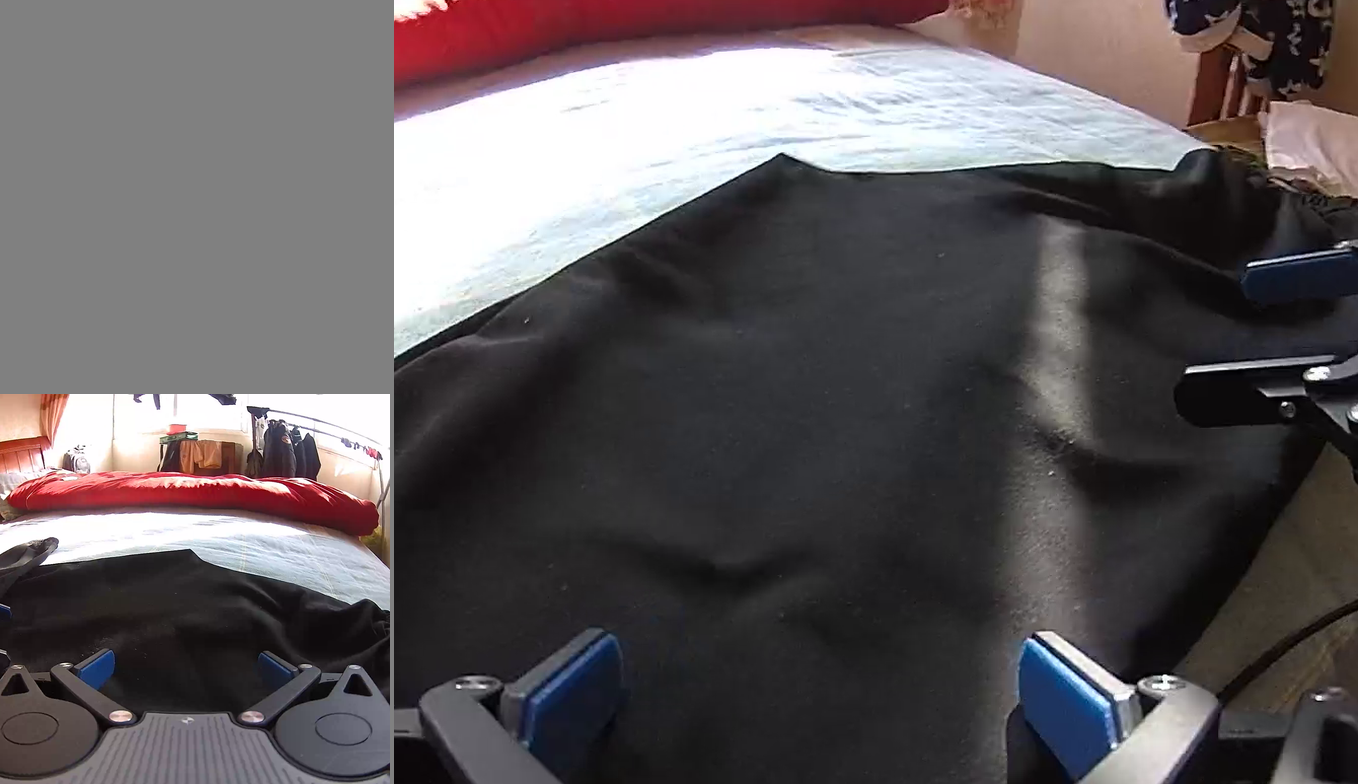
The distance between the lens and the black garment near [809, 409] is 9 inches.
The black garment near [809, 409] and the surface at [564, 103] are 16 inches apart.
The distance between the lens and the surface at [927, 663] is 6 inches.
